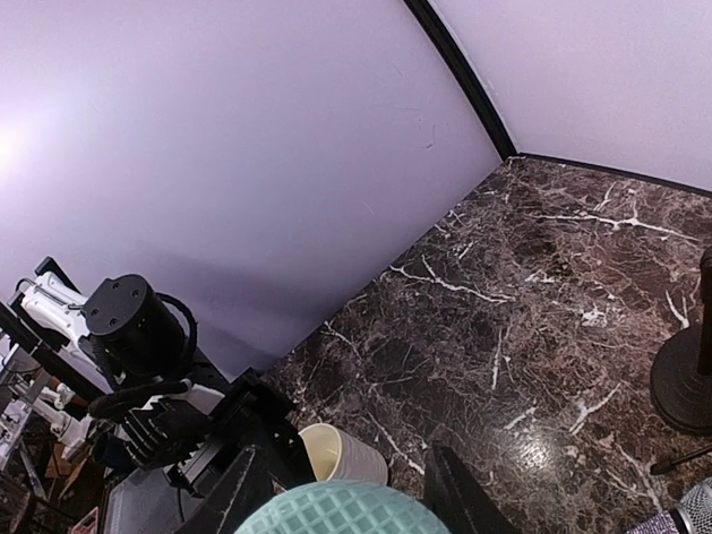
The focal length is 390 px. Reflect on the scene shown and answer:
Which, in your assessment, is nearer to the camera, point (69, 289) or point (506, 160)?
point (69, 289)

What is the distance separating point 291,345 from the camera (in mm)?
784

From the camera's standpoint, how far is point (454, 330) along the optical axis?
514 millimetres

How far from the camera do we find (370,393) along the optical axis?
0.523 metres

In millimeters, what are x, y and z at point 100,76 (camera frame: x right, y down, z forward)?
(-430, -324, 501)

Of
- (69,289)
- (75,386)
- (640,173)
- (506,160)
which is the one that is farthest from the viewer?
(506,160)

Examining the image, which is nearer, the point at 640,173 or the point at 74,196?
the point at 640,173

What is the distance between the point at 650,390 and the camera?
0.282 meters

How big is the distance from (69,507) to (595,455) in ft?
11.562

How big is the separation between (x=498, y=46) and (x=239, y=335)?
72.7cm

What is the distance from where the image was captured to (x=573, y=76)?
1.576 feet

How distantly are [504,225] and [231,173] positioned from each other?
0.470 metres

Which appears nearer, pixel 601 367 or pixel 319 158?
pixel 601 367

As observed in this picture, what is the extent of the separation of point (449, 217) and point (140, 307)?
0.601 metres

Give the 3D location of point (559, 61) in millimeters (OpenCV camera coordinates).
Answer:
(313, -313, 481)

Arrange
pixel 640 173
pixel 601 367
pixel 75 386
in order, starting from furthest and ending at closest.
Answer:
pixel 75 386 → pixel 640 173 → pixel 601 367

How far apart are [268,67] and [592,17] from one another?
0.513 meters

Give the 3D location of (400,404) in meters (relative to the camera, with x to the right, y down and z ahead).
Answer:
(0.057, 0.177, 0.477)

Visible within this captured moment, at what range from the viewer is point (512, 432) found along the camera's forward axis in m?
0.354

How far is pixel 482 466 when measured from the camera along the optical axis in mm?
346

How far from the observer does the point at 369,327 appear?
63.7cm

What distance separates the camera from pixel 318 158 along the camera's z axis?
0.682m

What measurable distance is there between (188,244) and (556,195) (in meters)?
0.638
